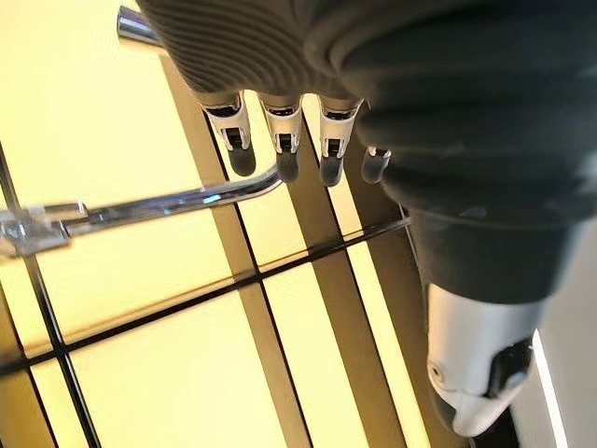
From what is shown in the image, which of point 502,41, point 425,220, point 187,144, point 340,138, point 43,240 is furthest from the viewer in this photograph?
point 187,144

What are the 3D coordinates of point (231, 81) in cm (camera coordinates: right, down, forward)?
(-2.2, -4.7, 8.7)

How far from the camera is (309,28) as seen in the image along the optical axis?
57 mm

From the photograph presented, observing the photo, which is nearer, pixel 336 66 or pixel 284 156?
pixel 336 66

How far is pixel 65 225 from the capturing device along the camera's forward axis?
0.798 ft

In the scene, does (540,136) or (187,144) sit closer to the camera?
(540,136)

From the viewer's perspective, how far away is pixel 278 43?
0.230 ft

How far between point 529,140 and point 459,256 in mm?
25

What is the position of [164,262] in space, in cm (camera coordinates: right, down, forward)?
(-30.0, 4.7, 62.5)

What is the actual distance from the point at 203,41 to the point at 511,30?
0.067 meters

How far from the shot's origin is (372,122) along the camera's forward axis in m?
0.062

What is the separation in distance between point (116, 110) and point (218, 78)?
0.666 m

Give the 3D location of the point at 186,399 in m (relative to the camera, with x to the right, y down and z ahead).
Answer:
(-0.252, 0.335, 0.621)

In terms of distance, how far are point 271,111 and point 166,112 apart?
60.2cm

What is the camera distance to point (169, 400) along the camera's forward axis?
607 millimetres

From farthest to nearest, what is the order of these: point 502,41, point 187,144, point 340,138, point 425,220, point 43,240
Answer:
1. point 187,144
2. point 43,240
3. point 340,138
4. point 425,220
5. point 502,41

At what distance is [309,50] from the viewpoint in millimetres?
64

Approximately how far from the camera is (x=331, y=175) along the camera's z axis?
0.661 ft

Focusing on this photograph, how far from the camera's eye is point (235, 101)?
0.116 m

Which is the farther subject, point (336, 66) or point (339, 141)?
point (339, 141)

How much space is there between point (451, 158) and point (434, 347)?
0.052m

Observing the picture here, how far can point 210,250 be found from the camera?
662mm

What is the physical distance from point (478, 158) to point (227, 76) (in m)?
0.071
